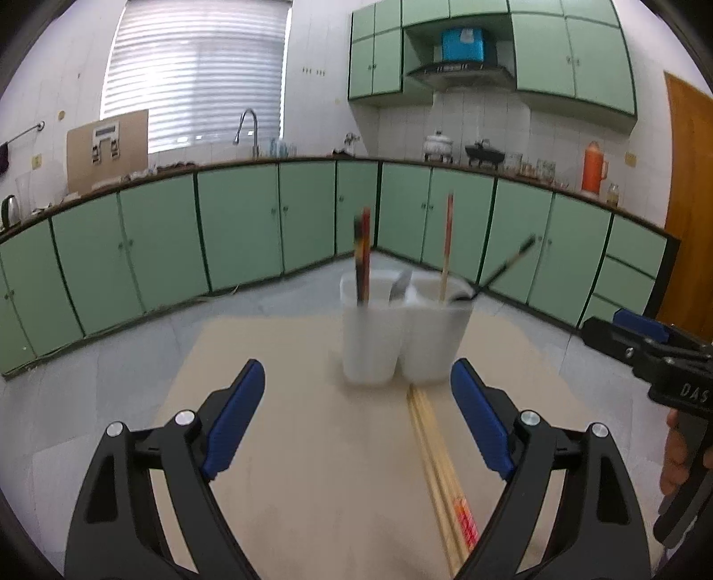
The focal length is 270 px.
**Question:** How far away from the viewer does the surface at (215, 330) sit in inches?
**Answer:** Estimated at 16.0 inches.

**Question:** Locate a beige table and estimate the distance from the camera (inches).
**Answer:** (290, 446), 9.5 inches

